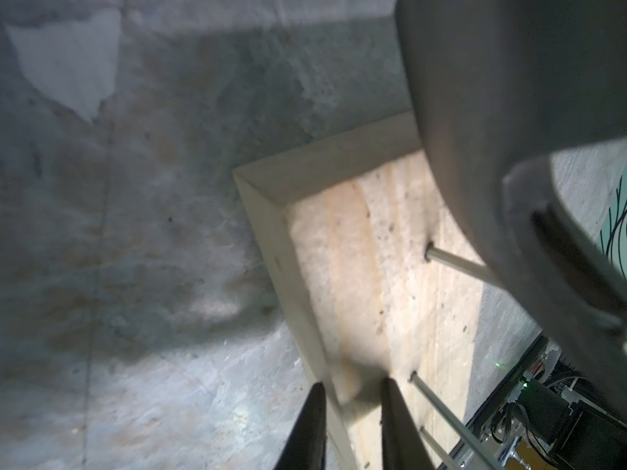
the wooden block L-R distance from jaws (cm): left by 0.1
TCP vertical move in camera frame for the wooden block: up
